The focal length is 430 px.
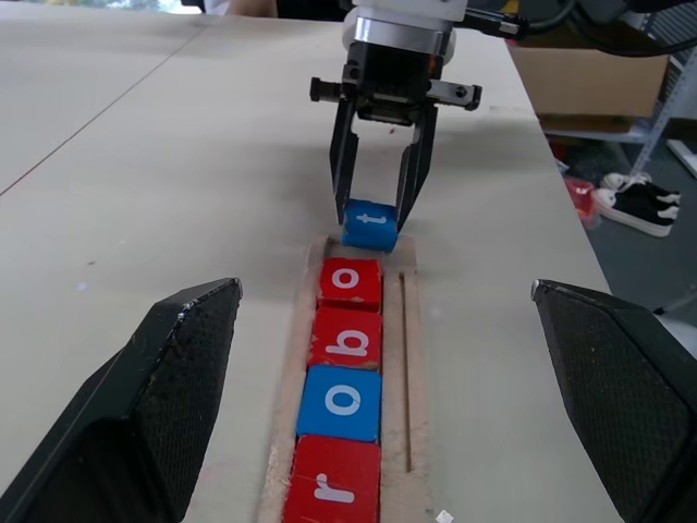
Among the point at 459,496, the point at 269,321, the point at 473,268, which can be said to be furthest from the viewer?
the point at 473,268

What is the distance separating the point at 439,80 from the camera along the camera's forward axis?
0.807ft

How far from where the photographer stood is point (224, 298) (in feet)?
0.30

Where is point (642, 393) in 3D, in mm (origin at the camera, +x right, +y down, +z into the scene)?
(46, 20, 66)

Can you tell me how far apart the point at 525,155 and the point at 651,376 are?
0.32 meters

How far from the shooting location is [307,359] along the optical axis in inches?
7.54

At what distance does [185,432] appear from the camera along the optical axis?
7.1cm

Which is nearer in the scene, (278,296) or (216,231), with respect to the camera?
(278,296)

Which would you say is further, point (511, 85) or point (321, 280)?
point (511, 85)

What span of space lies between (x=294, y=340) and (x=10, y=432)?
0.12 m

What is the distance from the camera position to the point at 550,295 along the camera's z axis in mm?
97

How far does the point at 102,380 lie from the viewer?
0.06m

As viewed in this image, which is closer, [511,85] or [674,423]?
[674,423]

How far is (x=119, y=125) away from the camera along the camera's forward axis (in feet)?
1.19

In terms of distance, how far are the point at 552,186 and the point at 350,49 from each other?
0.593ft

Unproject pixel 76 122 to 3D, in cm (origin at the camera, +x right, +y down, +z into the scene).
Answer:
(-23.8, -12.4, 36.7)

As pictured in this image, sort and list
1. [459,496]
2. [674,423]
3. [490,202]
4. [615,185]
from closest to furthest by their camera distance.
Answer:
1. [674,423]
2. [459,496]
3. [490,202]
4. [615,185]

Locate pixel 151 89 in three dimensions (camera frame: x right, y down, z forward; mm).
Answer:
(-196, -174, 420)

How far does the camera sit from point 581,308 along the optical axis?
8.5 centimetres

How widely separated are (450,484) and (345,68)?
0.21 metres

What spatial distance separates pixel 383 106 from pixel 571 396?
207 millimetres

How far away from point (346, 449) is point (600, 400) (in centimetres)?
10.7

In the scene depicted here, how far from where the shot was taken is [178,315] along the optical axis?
0.07 meters
